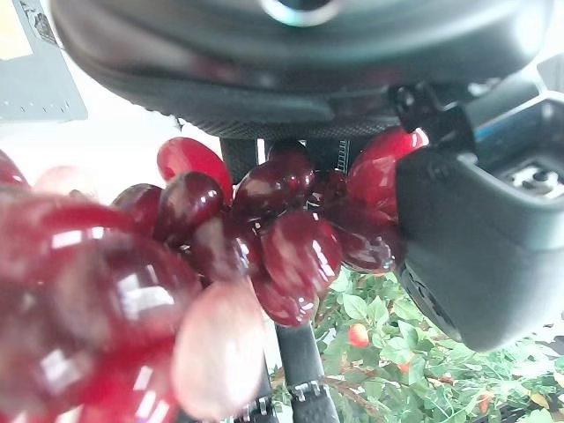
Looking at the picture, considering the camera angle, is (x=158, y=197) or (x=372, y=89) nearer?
(x=372, y=89)

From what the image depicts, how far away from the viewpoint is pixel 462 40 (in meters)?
0.043

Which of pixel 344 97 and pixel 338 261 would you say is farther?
pixel 338 261

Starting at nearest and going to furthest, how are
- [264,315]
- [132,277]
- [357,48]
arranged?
1. [357,48]
2. [132,277]
3. [264,315]

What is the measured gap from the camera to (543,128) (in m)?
0.051

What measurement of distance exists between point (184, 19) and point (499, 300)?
8.2cm

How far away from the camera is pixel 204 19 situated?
39 millimetres

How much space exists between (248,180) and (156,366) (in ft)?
0.185

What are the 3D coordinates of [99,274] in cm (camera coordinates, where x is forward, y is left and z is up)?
(6.4, 4.6, -1.3)

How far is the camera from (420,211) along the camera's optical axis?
6.8 centimetres

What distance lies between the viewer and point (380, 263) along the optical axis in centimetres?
8.5

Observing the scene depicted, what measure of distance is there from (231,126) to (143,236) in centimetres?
4.0

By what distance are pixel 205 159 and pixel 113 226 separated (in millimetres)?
42

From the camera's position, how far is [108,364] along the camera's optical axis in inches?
2.41

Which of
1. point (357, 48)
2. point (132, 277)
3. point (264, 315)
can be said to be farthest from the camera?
point (264, 315)

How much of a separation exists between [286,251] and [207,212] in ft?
0.088

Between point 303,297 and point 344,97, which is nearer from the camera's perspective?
point 344,97

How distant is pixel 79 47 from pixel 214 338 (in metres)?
0.069

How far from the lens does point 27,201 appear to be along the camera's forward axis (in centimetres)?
6.5

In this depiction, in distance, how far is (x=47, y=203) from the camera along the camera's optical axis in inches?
2.54

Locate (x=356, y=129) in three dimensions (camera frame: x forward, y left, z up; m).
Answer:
(0.074, -0.017, 0.025)

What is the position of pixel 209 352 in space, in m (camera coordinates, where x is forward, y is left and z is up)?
(0.072, 0.023, -0.035)

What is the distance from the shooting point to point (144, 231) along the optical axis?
3.08 inches
